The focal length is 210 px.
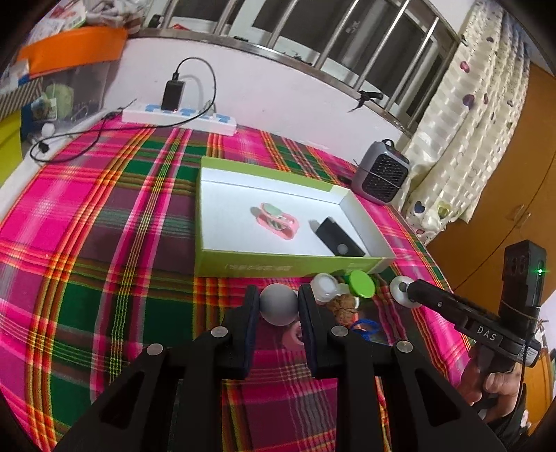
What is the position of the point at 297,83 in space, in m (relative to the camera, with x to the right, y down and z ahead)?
(0.052, -0.399, 0.452)

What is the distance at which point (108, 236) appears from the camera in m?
0.151

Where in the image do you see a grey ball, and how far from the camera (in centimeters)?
(279,309), 11.6 centimeters

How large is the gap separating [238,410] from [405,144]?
860 millimetres

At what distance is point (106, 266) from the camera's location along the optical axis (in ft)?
0.438

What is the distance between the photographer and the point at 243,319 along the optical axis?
0.288 feet

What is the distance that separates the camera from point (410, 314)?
9.40 inches

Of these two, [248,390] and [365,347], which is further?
[248,390]

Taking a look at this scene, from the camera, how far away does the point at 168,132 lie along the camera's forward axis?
13.12 inches

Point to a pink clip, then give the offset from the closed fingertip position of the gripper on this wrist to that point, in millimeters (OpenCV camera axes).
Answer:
(278, 220), offset (1, -52, 100)

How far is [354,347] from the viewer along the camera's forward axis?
67 mm

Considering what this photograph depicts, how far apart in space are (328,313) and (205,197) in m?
0.202

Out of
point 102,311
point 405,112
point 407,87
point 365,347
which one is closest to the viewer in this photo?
point 365,347

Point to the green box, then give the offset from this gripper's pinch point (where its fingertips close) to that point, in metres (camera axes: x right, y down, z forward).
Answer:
(278, 268), offset (0.001, -0.007, 0.057)

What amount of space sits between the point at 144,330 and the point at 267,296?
0.093 m

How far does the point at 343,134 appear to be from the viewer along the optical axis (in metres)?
0.586

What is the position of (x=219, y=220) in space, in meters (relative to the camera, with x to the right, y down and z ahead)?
(-0.063, -0.016, 0.223)

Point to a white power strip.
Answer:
[179,118]

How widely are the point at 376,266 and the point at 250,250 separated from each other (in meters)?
0.158

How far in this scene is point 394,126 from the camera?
589 mm

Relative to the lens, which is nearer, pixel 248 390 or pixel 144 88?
pixel 248 390
